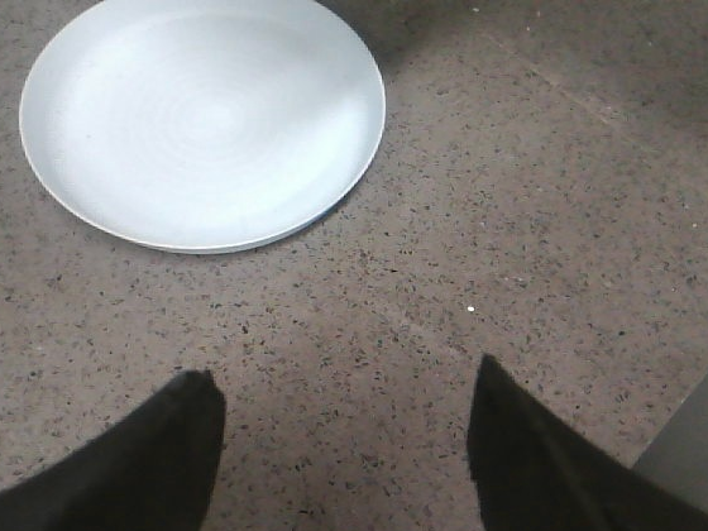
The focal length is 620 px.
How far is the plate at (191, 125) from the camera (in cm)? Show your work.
Physical size: about 18.0 cm
Opposite edges: (20, 126), (382, 126)
Size in pixels = 382 - 20 = 362 px
Distance = focal length * physical size / size in pixels = 620 * 18.0 / 362 = 30.8 cm
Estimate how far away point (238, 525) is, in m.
0.245
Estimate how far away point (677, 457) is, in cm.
26.8
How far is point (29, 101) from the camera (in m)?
0.318
